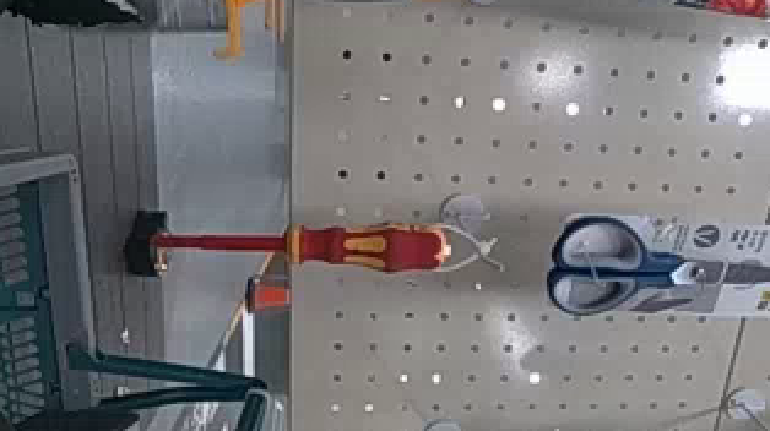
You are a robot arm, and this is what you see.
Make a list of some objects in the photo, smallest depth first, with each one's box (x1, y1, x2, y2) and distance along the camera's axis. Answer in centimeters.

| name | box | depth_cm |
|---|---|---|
| red screwdriver | [125, 211, 451, 277] | 33.7 |
| metal pegboard hook | [436, 193, 505, 272] | 41.9 |

